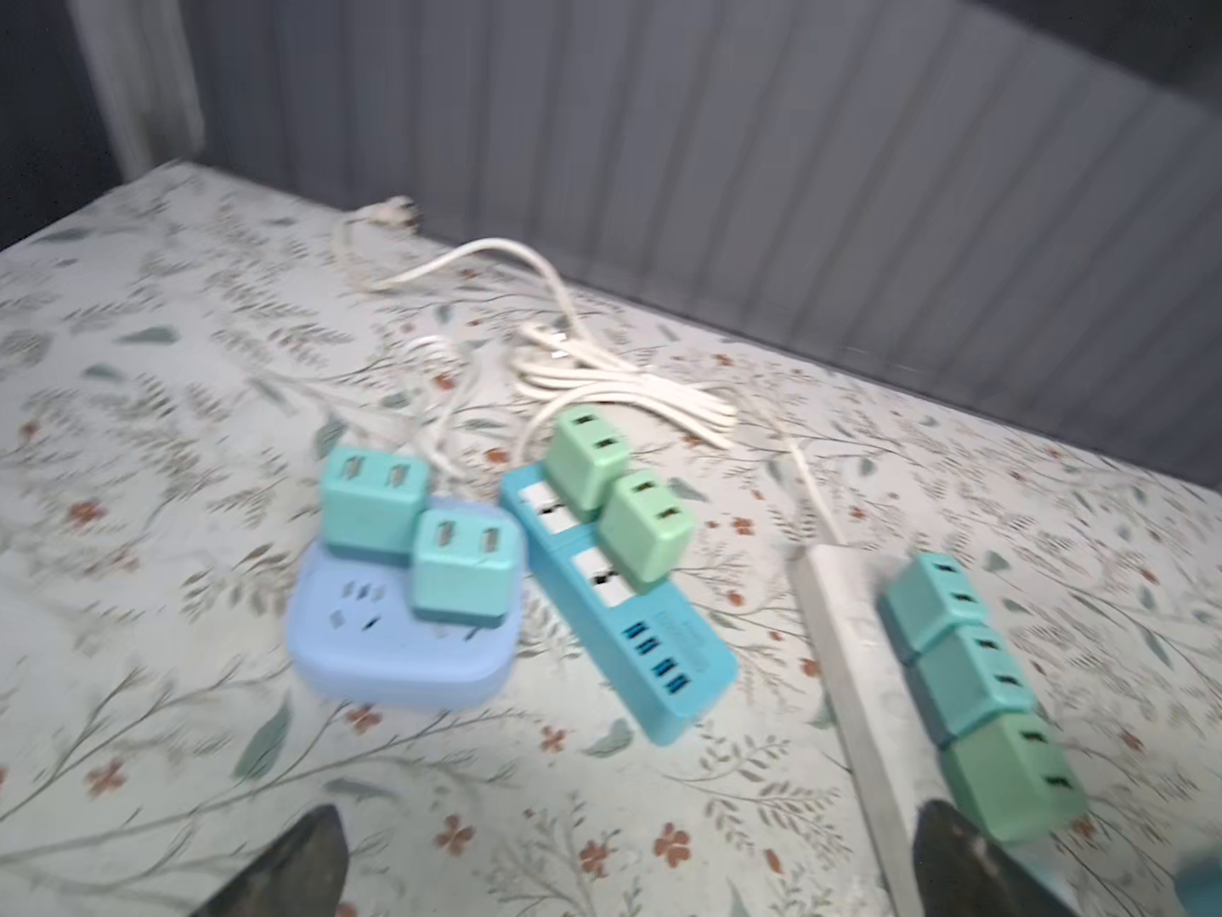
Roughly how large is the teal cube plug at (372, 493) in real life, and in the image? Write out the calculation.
Real size ≈ 4.5 cm
Edges: (362, 557), (380, 452)
Size in pixels = sqrt((380 - 362)^2 + (557 - 452)^2) = 107 px
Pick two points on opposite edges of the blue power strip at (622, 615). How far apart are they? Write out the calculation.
Real size ≈ 15.6 cm
Edges: (505, 477), (705, 712)
Size in pixels = sqrt((705 - 505)^2 + (712 - 477)^2) = 309 px
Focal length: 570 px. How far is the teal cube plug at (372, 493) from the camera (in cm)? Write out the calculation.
Depth = focal length * real size / size in pixels = 570 * 4.5 / 107 = 24.0 cm
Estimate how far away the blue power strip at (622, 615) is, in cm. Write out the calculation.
Depth = focal length * real size / size in pixels = 570 * 15.6 / 309 = 28.8 cm
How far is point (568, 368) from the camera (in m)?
0.412
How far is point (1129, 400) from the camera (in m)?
0.628
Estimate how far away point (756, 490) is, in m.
0.425
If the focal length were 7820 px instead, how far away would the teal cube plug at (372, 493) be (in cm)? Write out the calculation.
Depth = focal length * real size / size in pixels = 7820 * 4.5 / 107 = 328.9 cm
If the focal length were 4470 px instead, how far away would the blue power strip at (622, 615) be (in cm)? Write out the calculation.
Depth = focal length * real size / size in pixels = 4470 * 15.6 / 309 = 225.7 cm
